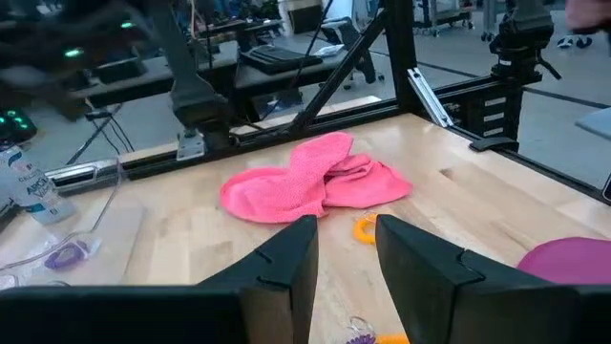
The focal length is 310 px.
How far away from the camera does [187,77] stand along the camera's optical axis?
0.515 metres

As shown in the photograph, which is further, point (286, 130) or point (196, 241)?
point (286, 130)

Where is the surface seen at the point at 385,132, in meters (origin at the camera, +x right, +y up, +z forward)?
(0.138, 0.076, 0.555)

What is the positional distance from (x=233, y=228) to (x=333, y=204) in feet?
0.458

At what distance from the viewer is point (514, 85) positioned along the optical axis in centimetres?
61.4

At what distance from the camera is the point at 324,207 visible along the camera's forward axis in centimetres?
40.0

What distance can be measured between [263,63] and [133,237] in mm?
562

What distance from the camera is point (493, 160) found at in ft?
1.404

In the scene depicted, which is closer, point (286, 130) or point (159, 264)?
point (159, 264)

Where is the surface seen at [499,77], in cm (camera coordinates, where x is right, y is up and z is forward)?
(38.7, 19.5, 61.8)

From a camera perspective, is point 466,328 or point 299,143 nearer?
point 466,328

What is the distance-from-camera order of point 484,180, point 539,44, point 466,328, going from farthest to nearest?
point 539,44
point 484,180
point 466,328

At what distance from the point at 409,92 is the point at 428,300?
557mm

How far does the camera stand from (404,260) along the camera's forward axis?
79 millimetres

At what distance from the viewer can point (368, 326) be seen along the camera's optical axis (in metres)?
0.265

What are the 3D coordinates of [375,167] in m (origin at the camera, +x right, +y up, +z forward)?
(0.094, 0.009, 0.429)

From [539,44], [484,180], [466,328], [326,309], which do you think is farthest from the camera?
[539,44]

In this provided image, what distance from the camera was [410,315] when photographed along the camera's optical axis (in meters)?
0.077

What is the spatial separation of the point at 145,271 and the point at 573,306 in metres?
0.427

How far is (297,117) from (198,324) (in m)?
0.557

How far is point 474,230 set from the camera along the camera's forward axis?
1.091ft

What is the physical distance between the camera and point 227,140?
58.5 centimetres

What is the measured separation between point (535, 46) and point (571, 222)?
39.4 centimetres
